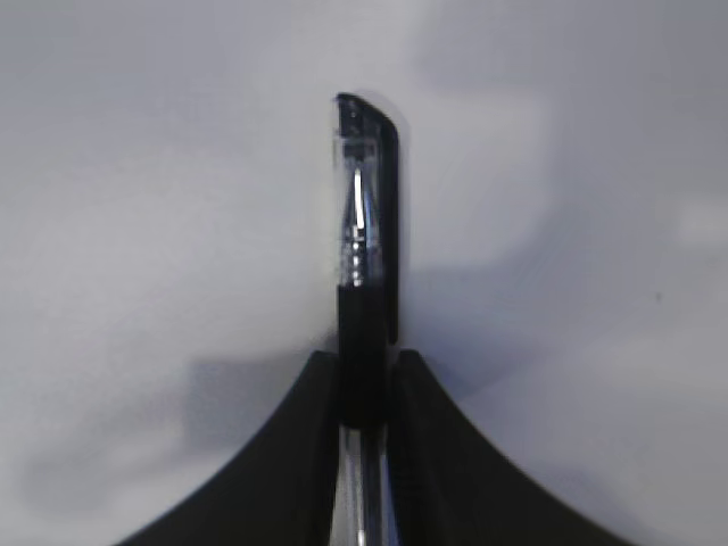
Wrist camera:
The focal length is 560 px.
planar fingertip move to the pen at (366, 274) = right by 1 millimeter; up by 23 millimeters
